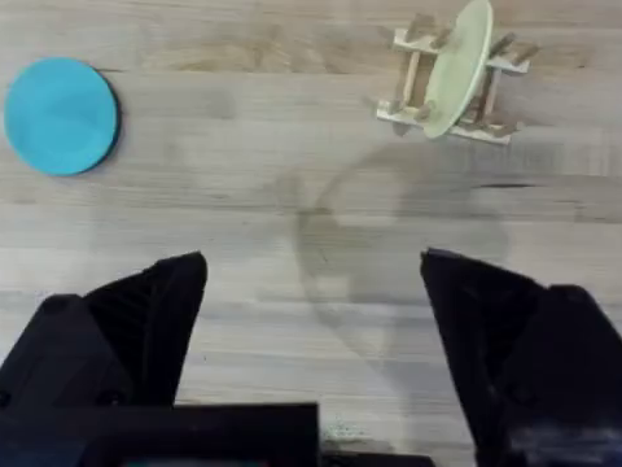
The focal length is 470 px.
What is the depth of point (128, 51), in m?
0.470
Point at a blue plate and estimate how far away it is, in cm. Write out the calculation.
Pixel: (61, 105)
Edges: (61, 59), (61, 174)
Apparent size = 174 - 59 = 115 px
Actual size ~ 11.4 cm
Distance = focal length * actual size / apparent size = 470 * 11.4 / 115 = 46.6 cm
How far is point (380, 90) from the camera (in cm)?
46.0
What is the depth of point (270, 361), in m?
0.484
